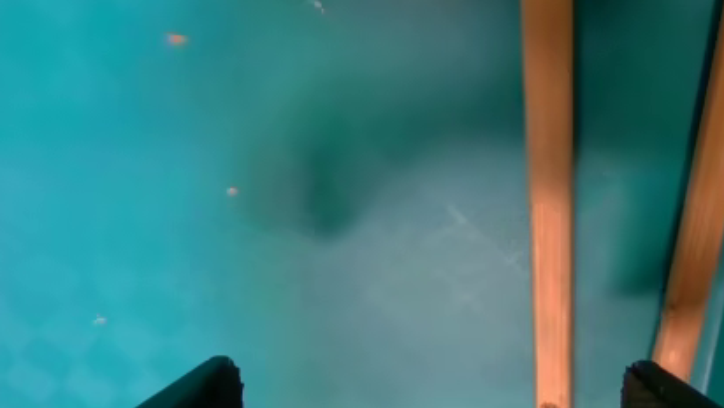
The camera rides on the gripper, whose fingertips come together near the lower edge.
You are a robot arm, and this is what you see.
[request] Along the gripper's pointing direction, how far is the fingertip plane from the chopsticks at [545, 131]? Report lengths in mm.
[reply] Roughly 19 millimeters ahead of the tips.
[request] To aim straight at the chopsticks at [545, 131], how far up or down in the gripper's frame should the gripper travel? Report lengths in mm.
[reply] 39 millimeters up in the wrist view.
